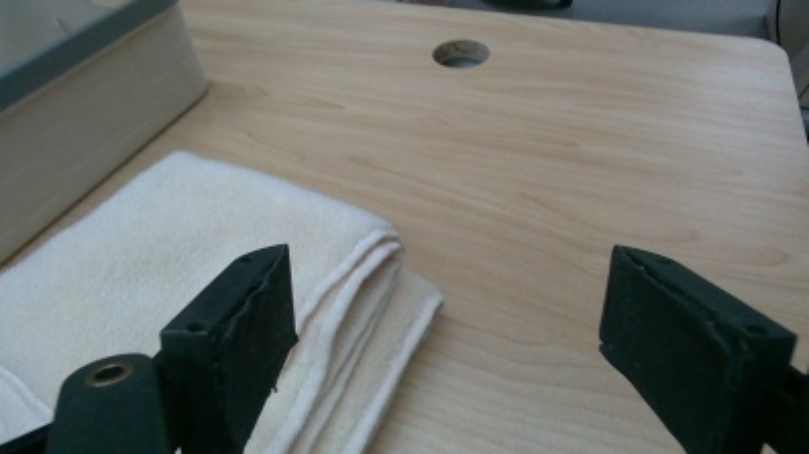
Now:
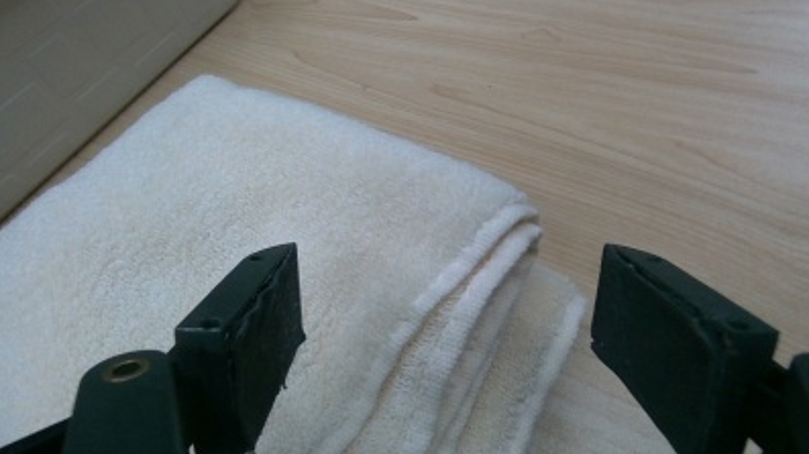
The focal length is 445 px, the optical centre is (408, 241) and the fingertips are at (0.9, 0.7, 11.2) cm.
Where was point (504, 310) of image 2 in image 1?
[378, 298]
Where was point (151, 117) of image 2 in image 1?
[140, 180]
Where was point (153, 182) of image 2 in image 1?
[142, 222]
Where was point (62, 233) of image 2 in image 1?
[75, 256]
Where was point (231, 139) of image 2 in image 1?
[197, 193]
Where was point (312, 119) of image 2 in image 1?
[254, 179]
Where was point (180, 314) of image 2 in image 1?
[158, 308]
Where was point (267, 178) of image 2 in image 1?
[222, 218]
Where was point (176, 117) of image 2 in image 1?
[158, 179]
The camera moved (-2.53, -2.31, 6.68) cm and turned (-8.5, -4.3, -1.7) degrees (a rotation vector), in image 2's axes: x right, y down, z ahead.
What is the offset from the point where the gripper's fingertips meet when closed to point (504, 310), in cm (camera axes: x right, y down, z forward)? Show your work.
Same point in image 1: (378, 298)
Lens distortion: small
Without the rotation = (378, 298) rotated by (8.5, 4.3, 1.7) degrees = (411, 231)
Shift in x = 411 - 504 = -93 px
Pixels from centre = 411 - 408 = 3 px
Depth = (focal length * move right - pixels from centre * move ahead) / shift = (445 * (-2.53) - 3 * 6.68) / (-93) = (-1125.85 - 20.04) / (-93) = -1145.89 / (-93) = 12.3 cm
Right of the camera = (x - centre x) * depth / focal length = (504 - 408) * 12.3 / 445 = 2.7 cm
Down from the camera = (y - centre y) * depth / focal length = (310 - 241) * 12.3 / 445 = 1.9 cm
From the fingertips = (right, down, depth) - fingertips = (2.7, 1.9, 12.3) - (0.9, 0.7, 11.2) = (1.8, 1.2, 1.1) cm
Would closing now pinch that exact spot? maybe
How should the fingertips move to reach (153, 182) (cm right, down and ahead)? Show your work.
Same point in image 1: (142, 222)
Lens distortion: small
Without the rotation = (142, 222) rotated by (8.5, 4.3, 1.7) degrees = (183, 150)
Shift in y = 150 - 182 = -32 px
Pixels from centre = 150 - 241 = -91 px
Depth = (focal length * move down - pixels from centre * move ahead) / shift = (445 * (-2.31) - (-91) * 6.68) / (-32) = (-1027.95 - (-607.88)) / (-32) = -420.07 / (-32) = 13.1 cm
Right of the camera = (x - centre x) * depth / focal length = (153 - 408) * 13.1 / 445 = -7.5 cm
Down from the camera = (y - centre y) * depth / focal length = (182 - 241) * 13.1 / 445 = -1.7 cm
From the fingertips = (right, down, depth) - fingertips = (-7.5, -1.7, 13.1) - (0.9, 0.7, 11.2) = (-8.4, -2.4, 1.9) cm
Would closing now pinch that exact spot? no
